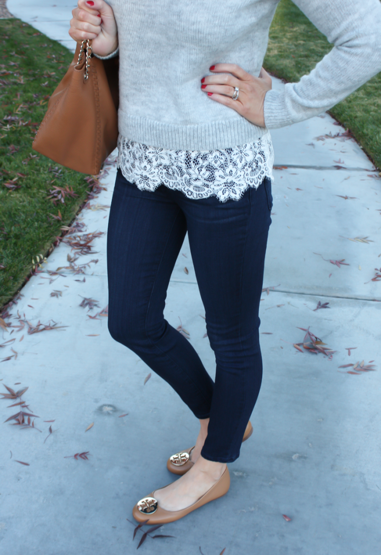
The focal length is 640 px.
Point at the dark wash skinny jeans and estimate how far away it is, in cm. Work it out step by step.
Position in the image: (217, 285)
Endpoints: (167, 187), (231, 461)
Size in pixels = √((231 − 167)² + (461 − 187)²) = 281 px
True size ≈ 64.4 cm
Depth = focal length × true size ÷ size in pixels = 640 × 64.4 ÷ 281 = 146.7 cm
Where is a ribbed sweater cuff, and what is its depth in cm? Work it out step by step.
Position in the image: (276, 110)
Endpoints: (273, 90), (278, 127)
Size in pixels = √((278 − 273)² + (127 − 90)²) = 37 px
True size ≈ 8.2 cm
Depth = focal length × true size ÷ size in pixels = 640 × 8.2 ÷ 37 = 141.8 cm
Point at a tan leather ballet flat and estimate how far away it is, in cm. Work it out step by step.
Position in the image: (167, 517)
Endpoints: (134, 518), (228, 487)
Size in pixels = √((228 − 134)² + (518 − 487)²) = 99 px
True size ≈ 25.6 cm
Depth = focal length × true size ÷ size in pixels = 640 × 25.6 ÷ 99 = 165.5 cm
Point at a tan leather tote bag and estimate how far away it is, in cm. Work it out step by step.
Position in the image: (82, 114)
Endpoints: (68, 166), (91, 41)
Size in pixels = √((91 − 68)² + (166 − 41)²) = 127 px
True size ≈ 29.2 cm
Depth = focal length × true size ÷ size in pixels = 640 × 29.2 ÷ 127 = 147.1 cm
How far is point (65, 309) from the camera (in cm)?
237.9
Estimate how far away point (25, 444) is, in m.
1.852
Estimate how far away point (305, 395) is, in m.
1.995
